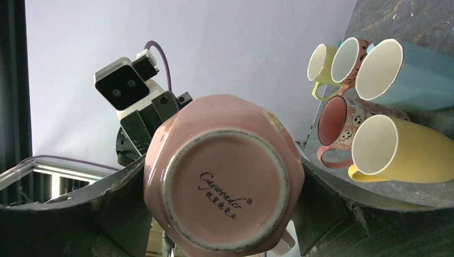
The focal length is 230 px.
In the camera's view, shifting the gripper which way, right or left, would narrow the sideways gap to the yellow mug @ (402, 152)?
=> Right
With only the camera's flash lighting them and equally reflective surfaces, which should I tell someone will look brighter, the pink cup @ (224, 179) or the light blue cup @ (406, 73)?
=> The pink cup
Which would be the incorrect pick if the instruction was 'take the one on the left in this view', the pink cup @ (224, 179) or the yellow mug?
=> The yellow mug
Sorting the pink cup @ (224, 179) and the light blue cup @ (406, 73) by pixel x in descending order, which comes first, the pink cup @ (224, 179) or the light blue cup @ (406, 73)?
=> The light blue cup
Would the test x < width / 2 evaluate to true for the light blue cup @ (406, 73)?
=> No
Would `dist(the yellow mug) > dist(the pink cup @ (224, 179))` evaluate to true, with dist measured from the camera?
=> Yes
